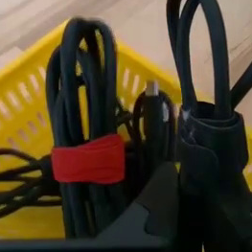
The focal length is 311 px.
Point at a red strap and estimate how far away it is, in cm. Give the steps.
Location: (86, 158)
Opposite edges: (51, 158), (125, 158)
Apparent size = 125 − 51 = 74 px
Physical size ≈ 2.8 cm
Depth = focal length × physical size / apparent size = 311 × 2.8 / 74 = 11.8 cm
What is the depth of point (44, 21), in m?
0.244
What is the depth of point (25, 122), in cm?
17.2
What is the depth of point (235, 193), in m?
0.080
